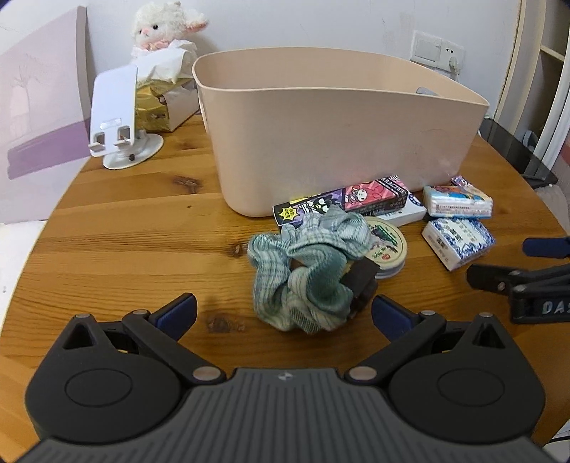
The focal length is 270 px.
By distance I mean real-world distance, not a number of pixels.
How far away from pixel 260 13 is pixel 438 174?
0.487m

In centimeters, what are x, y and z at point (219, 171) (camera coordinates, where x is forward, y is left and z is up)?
(20.2, 5.2, 4.8)

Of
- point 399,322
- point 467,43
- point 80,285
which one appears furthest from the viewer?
point 467,43

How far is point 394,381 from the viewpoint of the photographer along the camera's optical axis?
0.178 feet

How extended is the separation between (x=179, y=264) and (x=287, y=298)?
0.100 meters

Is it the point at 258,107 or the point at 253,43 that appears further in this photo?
the point at 253,43

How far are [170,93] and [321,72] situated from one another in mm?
217

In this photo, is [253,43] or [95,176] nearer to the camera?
[95,176]

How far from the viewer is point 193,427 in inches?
1.58

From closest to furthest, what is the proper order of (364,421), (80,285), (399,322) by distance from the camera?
1. (364,421)
2. (399,322)
3. (80,285)

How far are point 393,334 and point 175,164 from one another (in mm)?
287

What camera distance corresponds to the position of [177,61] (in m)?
0.316

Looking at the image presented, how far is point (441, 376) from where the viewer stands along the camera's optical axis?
0.052m

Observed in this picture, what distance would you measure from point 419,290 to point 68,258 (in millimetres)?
314

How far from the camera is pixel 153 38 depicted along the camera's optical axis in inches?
13.29

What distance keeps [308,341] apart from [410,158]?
17.0cm

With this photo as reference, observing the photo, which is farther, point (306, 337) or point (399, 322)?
point (306, 337)

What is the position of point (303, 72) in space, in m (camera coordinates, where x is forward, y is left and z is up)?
(0.305, -0.023, 0.211)

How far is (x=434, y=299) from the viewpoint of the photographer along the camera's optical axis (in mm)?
178

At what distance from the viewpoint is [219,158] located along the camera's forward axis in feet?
0.610

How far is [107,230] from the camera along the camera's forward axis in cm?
21.8

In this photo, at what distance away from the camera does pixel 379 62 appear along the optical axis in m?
0.314

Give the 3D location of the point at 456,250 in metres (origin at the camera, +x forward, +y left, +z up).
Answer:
(0.183, -0.138, -0.014)
